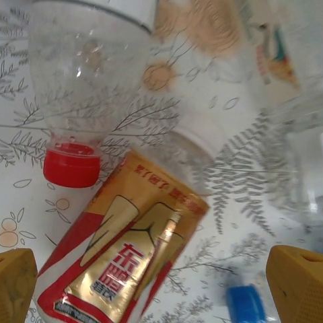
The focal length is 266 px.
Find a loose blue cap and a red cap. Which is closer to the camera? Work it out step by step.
Loose blue cap: pixel (244, 303), depth: about 17.5 cm
Red cap: pixel (72, 165), depth: about 14.1 cm
Compare the depths: 14.1 < 17.5
Answer: red cap
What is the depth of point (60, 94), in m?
0.127
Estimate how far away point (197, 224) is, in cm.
14.1
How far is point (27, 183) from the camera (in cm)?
17.4
